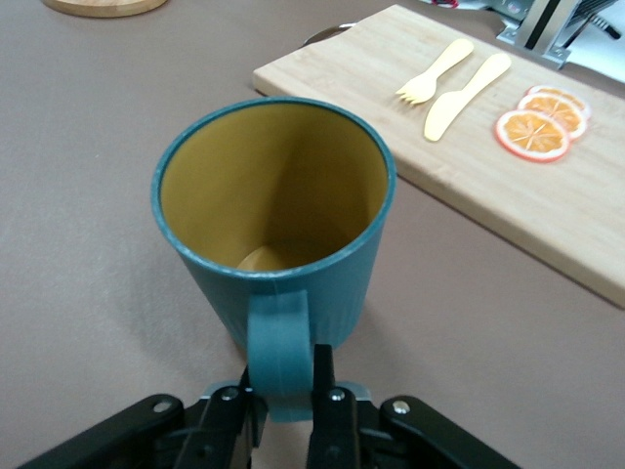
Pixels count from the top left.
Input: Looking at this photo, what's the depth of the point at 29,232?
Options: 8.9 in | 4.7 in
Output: 8.9 in
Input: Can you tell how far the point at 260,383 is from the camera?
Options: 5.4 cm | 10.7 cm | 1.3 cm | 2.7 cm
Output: 10.7 cm
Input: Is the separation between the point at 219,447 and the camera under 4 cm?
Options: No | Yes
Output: No
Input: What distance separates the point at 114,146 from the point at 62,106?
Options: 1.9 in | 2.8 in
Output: 2.8 in
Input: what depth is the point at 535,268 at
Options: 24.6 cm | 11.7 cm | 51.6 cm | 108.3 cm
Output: 24.6 cm
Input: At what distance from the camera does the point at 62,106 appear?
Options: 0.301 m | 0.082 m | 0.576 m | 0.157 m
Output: 0.301 m
